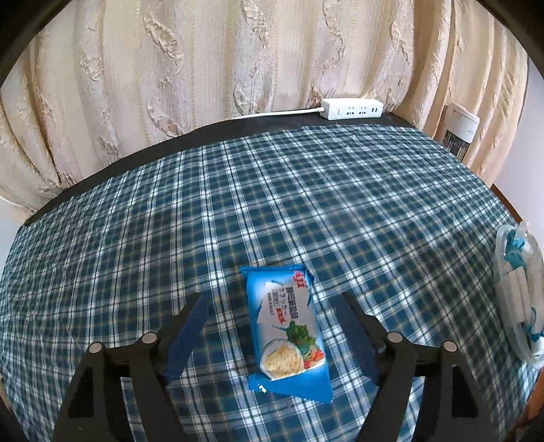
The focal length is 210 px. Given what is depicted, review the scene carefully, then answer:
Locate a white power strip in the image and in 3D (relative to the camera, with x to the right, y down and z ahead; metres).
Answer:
(352, 109), at (0.179, -0.296, 0.390)

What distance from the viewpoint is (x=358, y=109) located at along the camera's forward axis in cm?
39.5

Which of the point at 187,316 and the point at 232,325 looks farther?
the point at 232,325

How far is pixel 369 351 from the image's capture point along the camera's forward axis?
0.067 meters

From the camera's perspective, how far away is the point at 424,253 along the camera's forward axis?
18.3cm

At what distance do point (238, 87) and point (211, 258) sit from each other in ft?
1.078

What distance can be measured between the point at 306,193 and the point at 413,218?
0.448 feet

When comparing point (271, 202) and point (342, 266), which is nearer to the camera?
point (342, 266)

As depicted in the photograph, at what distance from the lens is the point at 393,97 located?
0.406 meters

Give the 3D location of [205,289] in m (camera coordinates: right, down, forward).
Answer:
(-0.059, 0.043, 0.170)

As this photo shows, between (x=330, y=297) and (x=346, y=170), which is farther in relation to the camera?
(x=346, y=170)

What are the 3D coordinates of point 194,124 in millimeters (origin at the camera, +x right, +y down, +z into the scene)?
(-159, -229, 354)

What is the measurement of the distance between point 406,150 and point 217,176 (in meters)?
0.344

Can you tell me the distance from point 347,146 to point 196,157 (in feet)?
0.821

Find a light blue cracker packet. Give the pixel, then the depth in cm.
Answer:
[286, 326], 12.6 cm

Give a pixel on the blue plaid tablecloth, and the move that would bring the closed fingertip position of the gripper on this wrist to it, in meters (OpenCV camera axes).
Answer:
(237,203), offset (-0.040, -0.075, 0.102)

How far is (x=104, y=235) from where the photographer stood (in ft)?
0.696

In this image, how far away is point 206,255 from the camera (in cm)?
19.1

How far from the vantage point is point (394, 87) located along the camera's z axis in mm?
379

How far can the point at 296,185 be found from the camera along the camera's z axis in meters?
0.249
